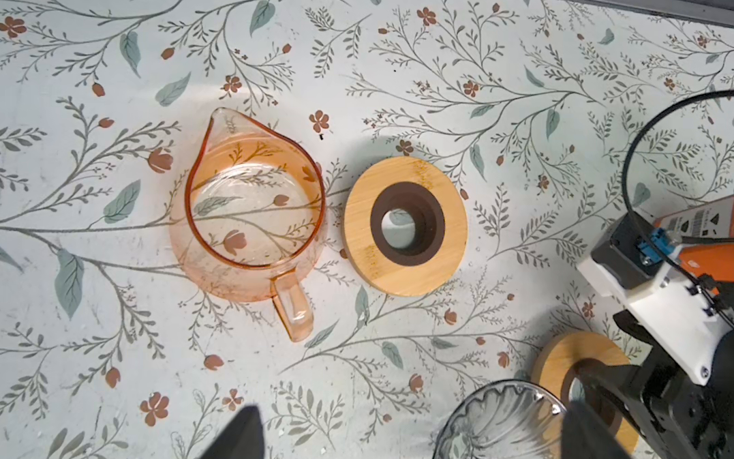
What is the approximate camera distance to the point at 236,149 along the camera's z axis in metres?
0.35

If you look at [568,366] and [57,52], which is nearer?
[57,52]

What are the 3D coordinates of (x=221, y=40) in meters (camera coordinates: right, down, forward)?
(-0.113, -0.140, 0.358)

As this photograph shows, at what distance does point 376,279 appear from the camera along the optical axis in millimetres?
337

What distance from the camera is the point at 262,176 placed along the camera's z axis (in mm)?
353

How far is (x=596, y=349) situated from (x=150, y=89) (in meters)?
0.39

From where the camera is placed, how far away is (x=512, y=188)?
40.7cm

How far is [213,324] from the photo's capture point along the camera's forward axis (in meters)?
0.33

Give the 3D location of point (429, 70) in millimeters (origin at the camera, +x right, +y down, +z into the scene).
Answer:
(58, -136, 402)

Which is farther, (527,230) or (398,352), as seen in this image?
(527,230)

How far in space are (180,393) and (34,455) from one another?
7.8cm

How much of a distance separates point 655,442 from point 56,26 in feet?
1.59

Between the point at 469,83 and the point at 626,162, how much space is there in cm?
16.1

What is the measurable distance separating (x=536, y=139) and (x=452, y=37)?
0.12 m

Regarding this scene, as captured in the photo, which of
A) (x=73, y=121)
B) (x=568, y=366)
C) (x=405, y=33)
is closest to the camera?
(x=73, y=121)

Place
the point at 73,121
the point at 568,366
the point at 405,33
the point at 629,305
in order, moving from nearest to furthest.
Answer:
the point at 629,305 < the point at 73,121 < the point at 568,366 < the point at 405,33

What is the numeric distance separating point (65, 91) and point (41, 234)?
0.09m

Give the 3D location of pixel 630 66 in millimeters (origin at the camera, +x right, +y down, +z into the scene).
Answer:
(295, -169, 469)

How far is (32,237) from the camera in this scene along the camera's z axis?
313mm

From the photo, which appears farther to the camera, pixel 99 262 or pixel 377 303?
pixel 377 303

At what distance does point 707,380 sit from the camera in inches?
10.54

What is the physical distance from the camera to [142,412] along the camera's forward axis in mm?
316

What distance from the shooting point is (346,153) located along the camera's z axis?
372 millimetres
